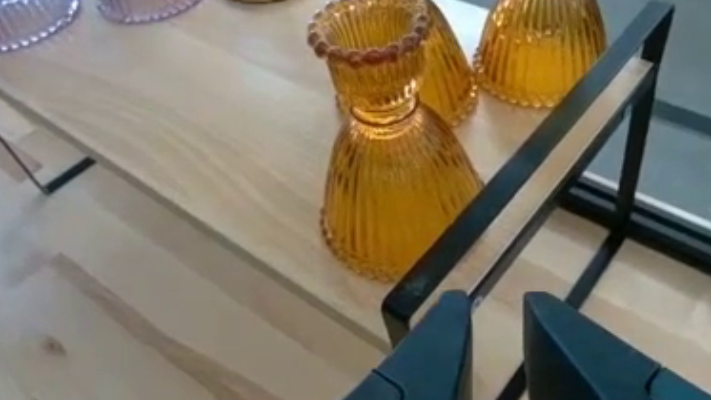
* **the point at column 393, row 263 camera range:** 23.3 cm
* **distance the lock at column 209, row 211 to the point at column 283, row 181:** not in this picture
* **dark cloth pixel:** not in frame
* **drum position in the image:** no drum in this image
